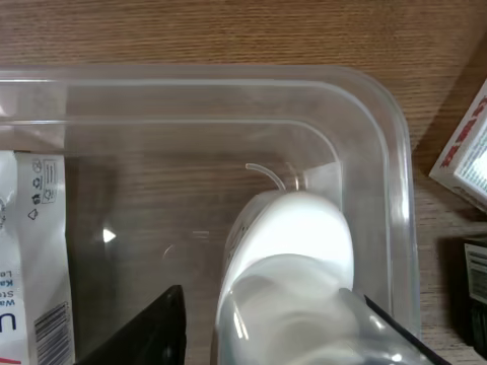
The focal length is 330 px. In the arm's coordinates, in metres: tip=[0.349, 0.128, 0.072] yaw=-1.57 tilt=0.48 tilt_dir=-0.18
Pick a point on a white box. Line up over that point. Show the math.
White box: pixel (11, 318)
Spot straight below the gripper: (257, 251)
Error right in the image ~ -0.096 m
Error up in the image ~ -0.017 m
Image right, in the arm's axes = (cos(yaw), sin(yaw)) = (cos(-1.57), sin(-1.57)) = (0.001, -1.000)
Image up, in the arm's axes = (-sin(yaw), cos(yaw)) = (1.000, 0.001)
Move = error right * image right + error up * image up = -0.096 * (0.001, -1.000) + (-0.017) * (1.000, 0.001) = (-0.017, 0.096) m
New position = tip + move = (0.349, 0.128) + (-0.017, 0.096) = (0.332, 0.224) m
Distance to move = sqrt((-0.017)**2 + 0.096**2) = 0.097 m
Lined up already (within 0.02 m)? 0.097 >= 0.02, so no
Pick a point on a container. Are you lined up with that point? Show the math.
Container: pixel (157, 130)
Spot straight below the gripper: (257, 251)
Error right in the image ~ -0.054 m
Error up in the image ~ 0.065 m
Image right, in the arm's axes = (cos(yaw), sin(yaw)) = (cos(-1.57), sin(-1.57)) = (0.001, -1.000)
Image up, in the arm's axes = (-sin(yaw), cos(yaw)) = (1.000, 0.001)
Move = error right * image right + error up * image up = -0.054 * (0.001, -1.000) + 0.065 * (1.000, 0.001) = (0.065, 0.054) m
New position = tip + move = (0.349, 0.128) + (0.065, 0.054) = (0.414, 0.182) m
Distance to move = sqrt(0.065**2 + 0.054**2) = 0.085 m
Lined up (within 0.02 m)? 0.085 >= 0.02, so no
